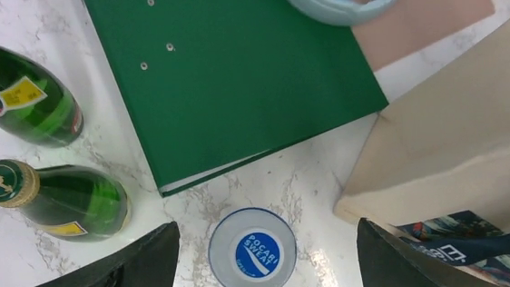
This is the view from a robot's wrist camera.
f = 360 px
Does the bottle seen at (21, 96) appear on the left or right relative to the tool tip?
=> left
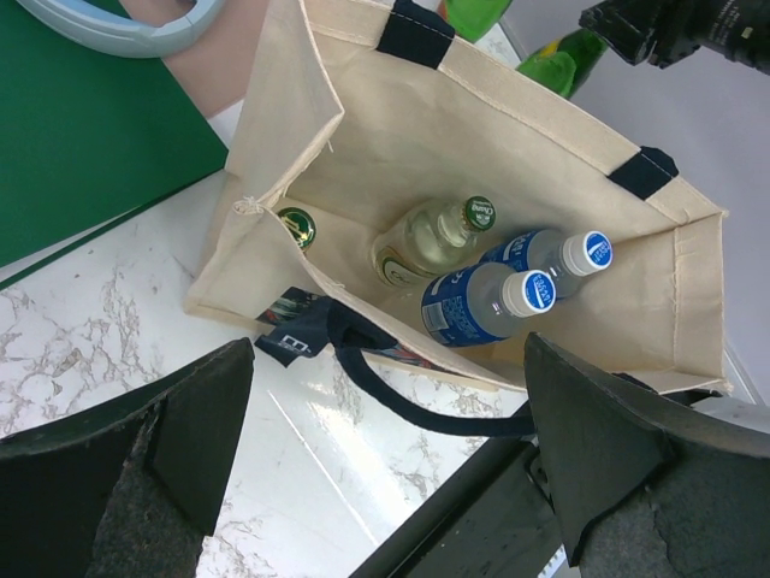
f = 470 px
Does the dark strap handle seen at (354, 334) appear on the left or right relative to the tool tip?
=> left
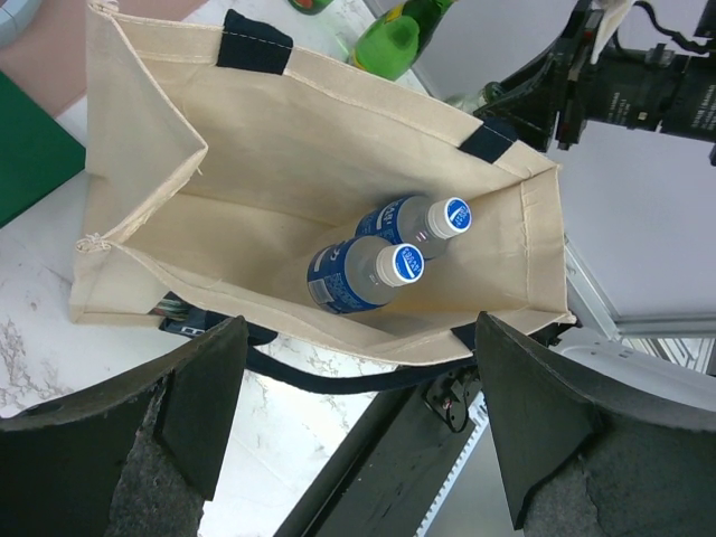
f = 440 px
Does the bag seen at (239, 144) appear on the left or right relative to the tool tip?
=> left
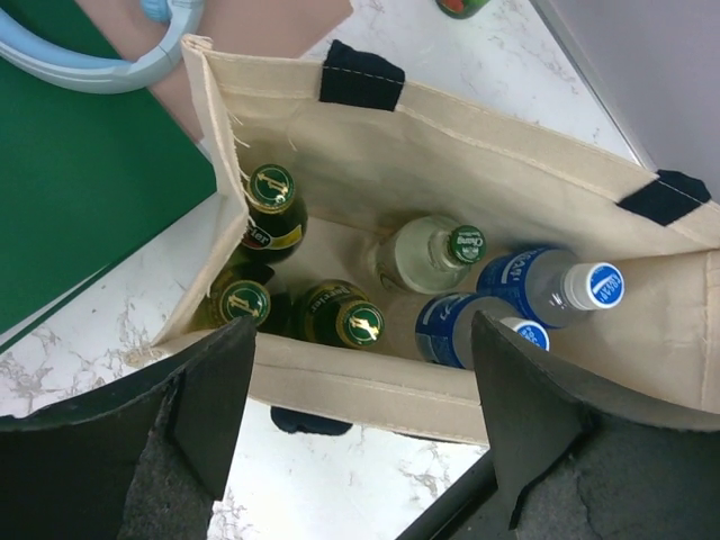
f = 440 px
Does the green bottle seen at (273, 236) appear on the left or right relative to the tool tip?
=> left
